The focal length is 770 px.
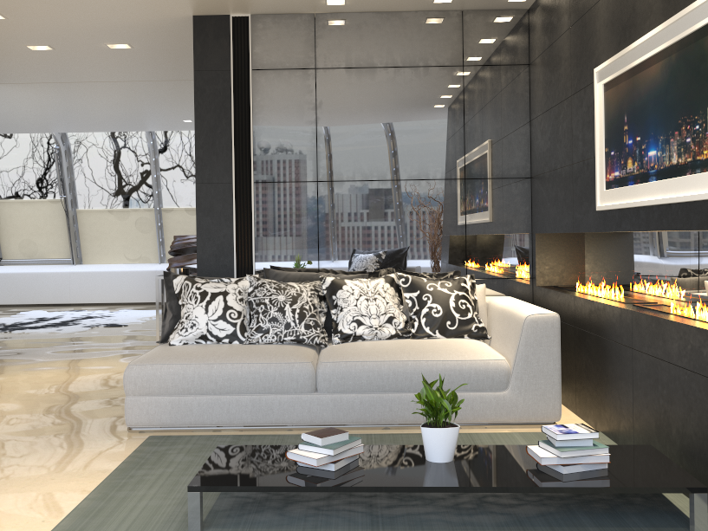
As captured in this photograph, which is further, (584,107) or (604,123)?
(584,107)

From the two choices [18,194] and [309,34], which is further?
[18,194]

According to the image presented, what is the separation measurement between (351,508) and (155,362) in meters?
1.84

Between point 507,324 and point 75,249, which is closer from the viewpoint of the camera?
point 507,324

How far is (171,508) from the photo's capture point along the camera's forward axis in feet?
10.8

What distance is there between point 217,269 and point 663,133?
11.6 feet

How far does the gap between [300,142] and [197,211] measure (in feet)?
3.17

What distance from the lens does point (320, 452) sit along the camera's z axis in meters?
3.22

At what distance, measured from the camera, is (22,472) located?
3848 mm

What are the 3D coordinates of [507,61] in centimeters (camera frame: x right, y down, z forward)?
(119, -158, 593)

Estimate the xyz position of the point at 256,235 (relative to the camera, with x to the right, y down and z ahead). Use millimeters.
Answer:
(-762, -236, 5955)

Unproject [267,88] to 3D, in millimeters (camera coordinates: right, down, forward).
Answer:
(-674, -1374, 5914)

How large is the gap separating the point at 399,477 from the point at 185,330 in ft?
7.91

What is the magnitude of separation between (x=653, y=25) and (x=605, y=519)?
7.27 feet

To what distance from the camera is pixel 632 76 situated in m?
3.85

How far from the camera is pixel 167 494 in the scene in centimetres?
347

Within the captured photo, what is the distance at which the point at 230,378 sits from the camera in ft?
15.0

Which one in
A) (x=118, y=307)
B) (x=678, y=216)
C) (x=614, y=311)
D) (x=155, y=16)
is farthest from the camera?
(x=118, y=307)

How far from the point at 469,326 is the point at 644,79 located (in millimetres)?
2159

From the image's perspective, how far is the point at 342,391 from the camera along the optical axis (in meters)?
4.61

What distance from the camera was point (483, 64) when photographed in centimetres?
593

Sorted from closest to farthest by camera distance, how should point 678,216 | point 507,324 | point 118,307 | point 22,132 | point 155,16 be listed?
point 678,216, point 507,324, point 155,16, point 22,132, point 118,307

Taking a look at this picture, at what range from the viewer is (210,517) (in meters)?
3.18
